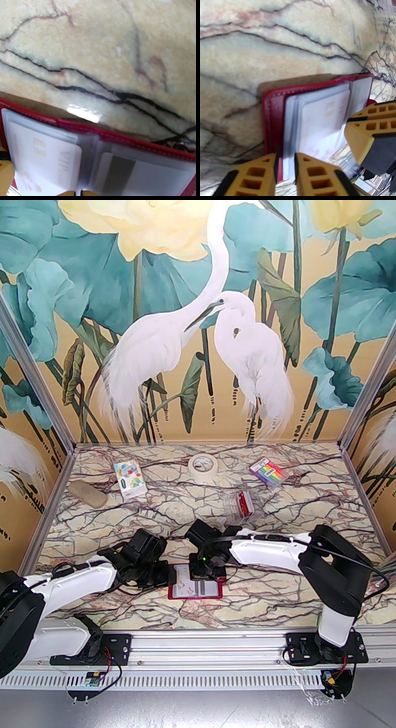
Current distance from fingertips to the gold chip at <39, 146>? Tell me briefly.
Right now, the gold chip at <39, 146> is 1.4 inches from the gripper tips.

